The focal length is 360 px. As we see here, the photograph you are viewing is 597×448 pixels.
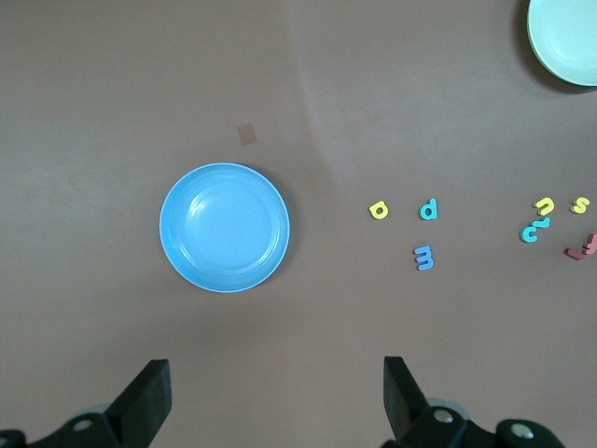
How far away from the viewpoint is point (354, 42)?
0.54 metres

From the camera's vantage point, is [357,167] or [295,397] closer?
[357,167]

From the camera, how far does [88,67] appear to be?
547 millimetres

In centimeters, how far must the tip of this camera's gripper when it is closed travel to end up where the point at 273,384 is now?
47.9

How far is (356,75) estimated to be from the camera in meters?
0.54

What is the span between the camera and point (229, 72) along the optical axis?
0.55 metres

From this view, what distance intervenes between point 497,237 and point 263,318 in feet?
1.29

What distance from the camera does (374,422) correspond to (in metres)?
0.60

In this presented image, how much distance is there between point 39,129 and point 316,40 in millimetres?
450

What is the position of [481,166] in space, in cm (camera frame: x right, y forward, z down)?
(27.8, 55.4, -9.5)

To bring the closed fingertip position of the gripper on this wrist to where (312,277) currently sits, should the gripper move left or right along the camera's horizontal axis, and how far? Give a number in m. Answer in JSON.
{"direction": "right", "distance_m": 0.029}

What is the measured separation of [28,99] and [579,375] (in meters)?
0.98

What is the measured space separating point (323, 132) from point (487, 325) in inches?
16.00

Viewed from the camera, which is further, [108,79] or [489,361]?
[489,361]

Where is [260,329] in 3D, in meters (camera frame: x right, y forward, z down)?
(-0.066, 0.589, 0.164)

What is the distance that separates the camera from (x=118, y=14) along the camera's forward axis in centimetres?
53.8

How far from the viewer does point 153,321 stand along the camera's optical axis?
23.24 inches

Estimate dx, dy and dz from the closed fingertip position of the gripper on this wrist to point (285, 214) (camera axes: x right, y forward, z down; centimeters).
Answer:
(-1.3, 37.9, -8.3)

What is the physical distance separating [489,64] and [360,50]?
0.20 meters

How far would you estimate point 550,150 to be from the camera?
1.805ft

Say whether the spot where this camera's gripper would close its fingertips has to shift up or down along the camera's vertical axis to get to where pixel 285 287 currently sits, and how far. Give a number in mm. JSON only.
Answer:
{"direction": "down", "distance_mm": 32}

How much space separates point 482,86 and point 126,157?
0.56 m

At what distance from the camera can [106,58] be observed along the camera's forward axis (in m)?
0.55

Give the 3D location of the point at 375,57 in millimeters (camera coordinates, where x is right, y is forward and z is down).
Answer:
(111, 539, -256)

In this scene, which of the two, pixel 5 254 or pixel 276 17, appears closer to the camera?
pixel 276 17
